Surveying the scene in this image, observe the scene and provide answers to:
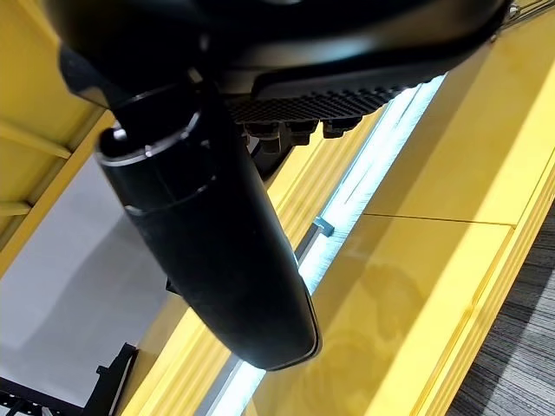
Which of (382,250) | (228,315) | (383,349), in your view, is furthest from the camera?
(382,250)

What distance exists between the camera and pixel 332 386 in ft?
1.727

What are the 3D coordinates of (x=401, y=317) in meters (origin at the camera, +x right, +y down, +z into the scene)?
(0.224, 0.182, 0.465)

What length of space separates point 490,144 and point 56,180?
0.871 m

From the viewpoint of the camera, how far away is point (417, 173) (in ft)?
2.215

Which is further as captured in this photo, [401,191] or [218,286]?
[401,191]

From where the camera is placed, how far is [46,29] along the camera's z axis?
329 millimetres

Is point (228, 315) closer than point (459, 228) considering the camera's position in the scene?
Yes

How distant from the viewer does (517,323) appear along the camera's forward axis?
1.800 ft

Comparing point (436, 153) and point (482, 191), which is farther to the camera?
point (436, 153)

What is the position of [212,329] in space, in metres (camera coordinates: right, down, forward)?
(-0.020, 0.035, 0.081)

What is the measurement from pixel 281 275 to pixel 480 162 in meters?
0.620

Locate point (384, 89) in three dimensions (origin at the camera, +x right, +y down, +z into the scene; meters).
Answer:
(0.026, -0.031, 0.064)

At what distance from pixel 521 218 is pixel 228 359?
0.461 metres

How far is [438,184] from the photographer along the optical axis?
0.592 metres

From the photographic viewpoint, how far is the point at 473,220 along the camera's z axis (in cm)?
45.8

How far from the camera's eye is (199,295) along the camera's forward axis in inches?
2.79

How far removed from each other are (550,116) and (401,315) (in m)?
0.438

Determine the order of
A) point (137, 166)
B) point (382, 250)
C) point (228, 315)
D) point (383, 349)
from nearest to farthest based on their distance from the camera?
point (137, 166)
point (228, 315)
point (383, 349)
point (382, 250)

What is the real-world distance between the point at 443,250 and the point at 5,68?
0.704 meters

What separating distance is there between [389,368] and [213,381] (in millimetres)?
306

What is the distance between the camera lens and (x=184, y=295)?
0.073 meters

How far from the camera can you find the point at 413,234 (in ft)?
1.856
